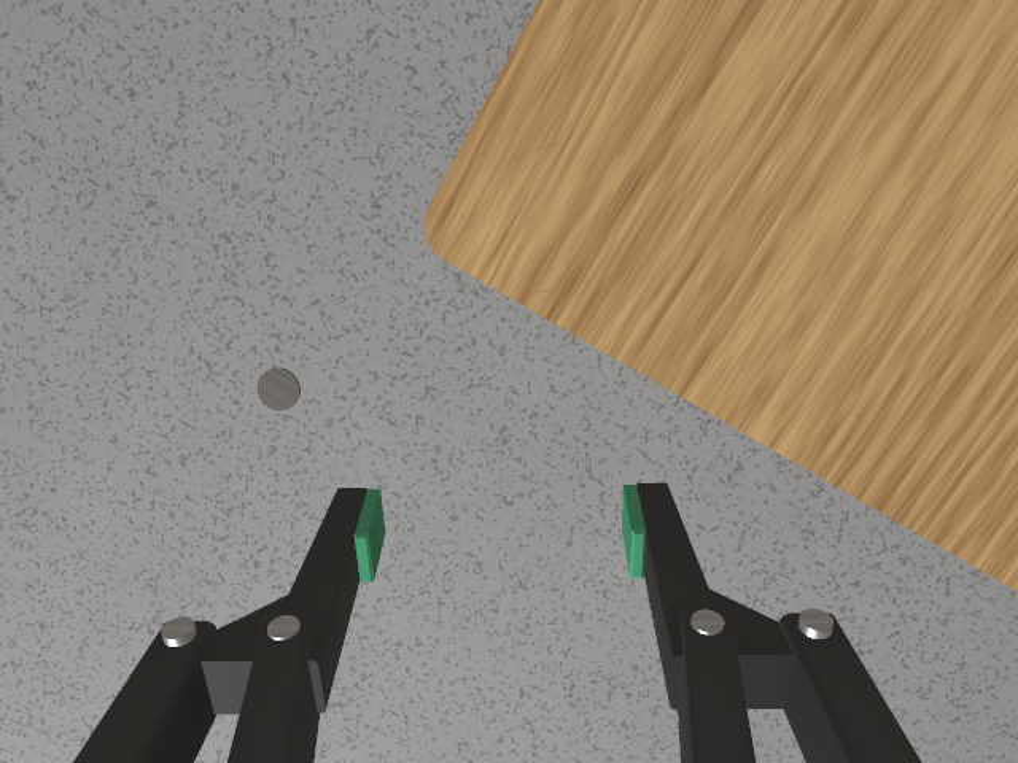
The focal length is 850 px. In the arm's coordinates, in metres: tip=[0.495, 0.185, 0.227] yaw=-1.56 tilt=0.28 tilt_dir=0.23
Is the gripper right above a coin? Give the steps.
Coin: at (279, 388)
Going straight down, the gripper lands at: (547, 340)
Error right in the picture ≈ -0.121 m
Error up in the picture ≈ -0.020 m
Picture right, in the arm's axes = (cos(yaw), sin(yaw)) = (cos(-1.56), sin(-1.56)) = (0.011, -1.000)
Picture up, in the arm's axes = (-sin(yaw), cos(yaw)) = (1.000, 0.011)
Move = error right × picture right + error up × picture up = -0.121 × (0.011, -1.000) + (-0.020) × (1.000, 0.011) = (-0.021, 0.121) m
Goal = tip + move = (0.495, 0.185) + (-0.021, 0.121) = (0.474, 0.306) m
Distance to move = √((-0.021)² + 0.121²) = 0.123 m
Lined up (within 0.02 m)? 0.123 ≥ 0.02, so no
